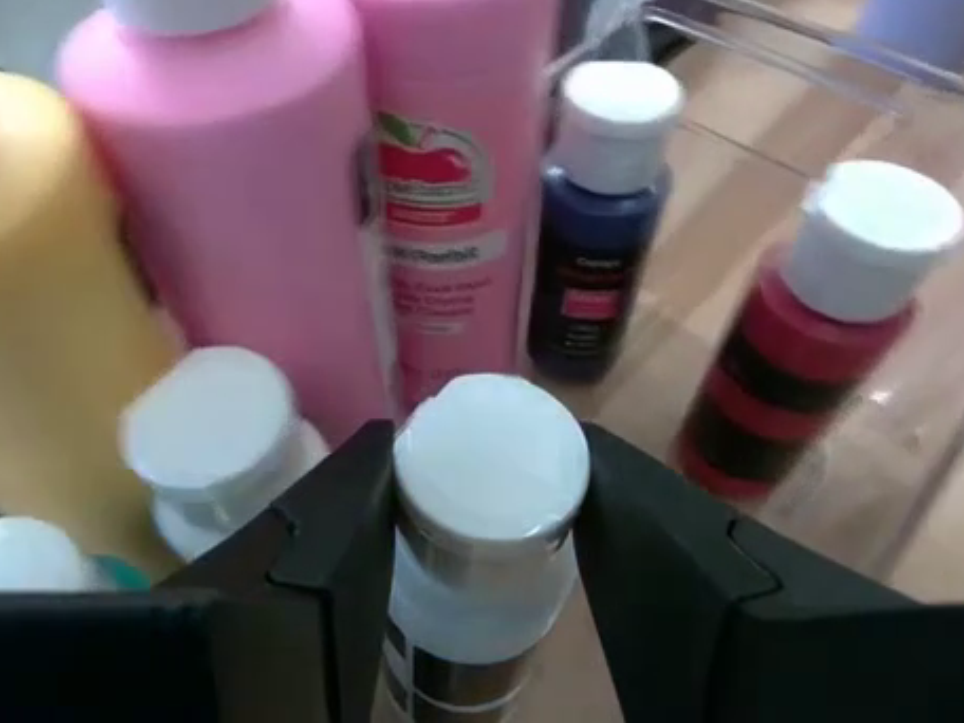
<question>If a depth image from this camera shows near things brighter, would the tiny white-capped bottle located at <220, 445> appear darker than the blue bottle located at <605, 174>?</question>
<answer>No.</answer>
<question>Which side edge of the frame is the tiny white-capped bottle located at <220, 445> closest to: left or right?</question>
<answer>Left.</answer>
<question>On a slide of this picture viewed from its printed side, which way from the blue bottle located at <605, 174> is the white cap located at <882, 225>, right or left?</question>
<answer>Right.</answer>
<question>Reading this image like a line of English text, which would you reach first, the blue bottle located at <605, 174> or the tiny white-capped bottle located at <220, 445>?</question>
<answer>The tiny white-capped bottle.</answer>
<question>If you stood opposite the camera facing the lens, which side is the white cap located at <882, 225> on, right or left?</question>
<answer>Left.</answer>
